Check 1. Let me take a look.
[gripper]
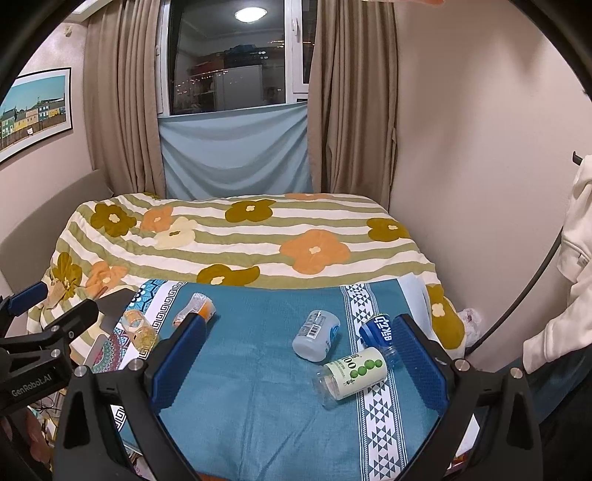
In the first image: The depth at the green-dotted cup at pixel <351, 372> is 28.3 cm.
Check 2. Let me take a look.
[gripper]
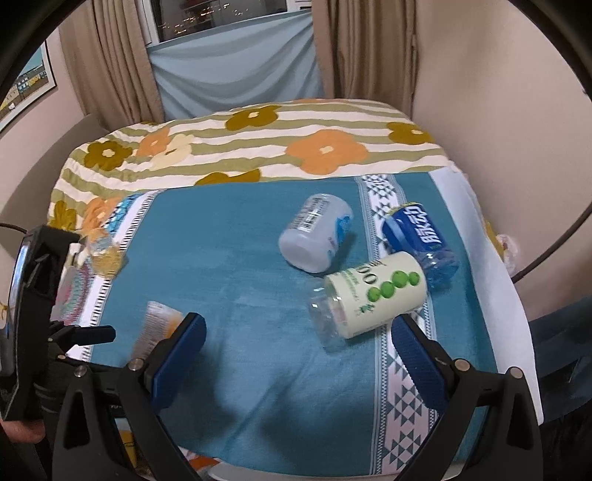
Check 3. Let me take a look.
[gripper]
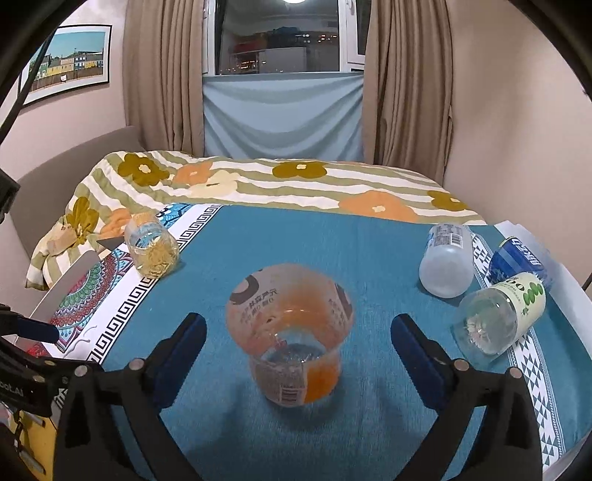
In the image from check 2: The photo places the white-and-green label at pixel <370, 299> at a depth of 17.6 cm.
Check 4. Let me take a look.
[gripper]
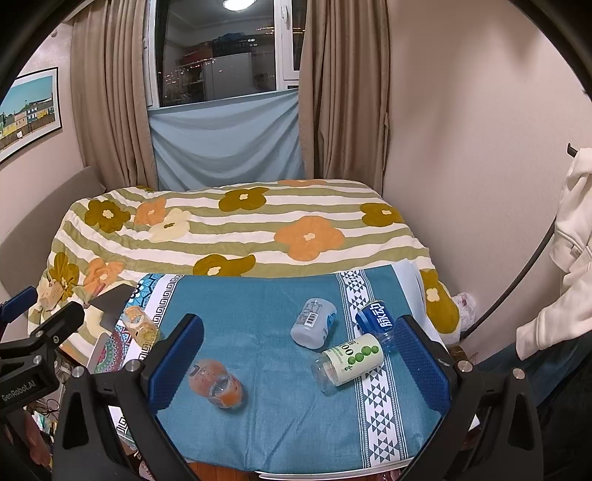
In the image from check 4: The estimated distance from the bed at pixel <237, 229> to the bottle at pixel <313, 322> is 72.4 cm.
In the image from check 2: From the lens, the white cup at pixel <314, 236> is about 22.0 cm away.
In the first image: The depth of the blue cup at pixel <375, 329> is 34.5 cm.
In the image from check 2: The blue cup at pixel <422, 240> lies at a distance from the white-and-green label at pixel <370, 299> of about 8.6 cm.
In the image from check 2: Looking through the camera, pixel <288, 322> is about 23.1 cm away.
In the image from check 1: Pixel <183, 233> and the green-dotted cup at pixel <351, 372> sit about 102.0 cm from each other.
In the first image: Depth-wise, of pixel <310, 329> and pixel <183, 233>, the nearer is pixel <310, 329>.
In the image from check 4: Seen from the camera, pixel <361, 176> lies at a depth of 150.3 cm.
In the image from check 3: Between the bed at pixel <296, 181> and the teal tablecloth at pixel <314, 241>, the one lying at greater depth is the bed.
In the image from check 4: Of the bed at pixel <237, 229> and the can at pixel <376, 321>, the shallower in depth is the can.
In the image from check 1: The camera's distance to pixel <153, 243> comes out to 98.7 cm.
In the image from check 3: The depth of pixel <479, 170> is 81.9 cm.
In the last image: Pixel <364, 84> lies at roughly 109.6 cm from the camera.
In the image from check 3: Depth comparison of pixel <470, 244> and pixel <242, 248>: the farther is pixel <242, 248>.
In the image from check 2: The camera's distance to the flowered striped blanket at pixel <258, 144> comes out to 78.6 cm.
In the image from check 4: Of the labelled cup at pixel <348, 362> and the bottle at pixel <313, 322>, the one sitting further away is the bottle.
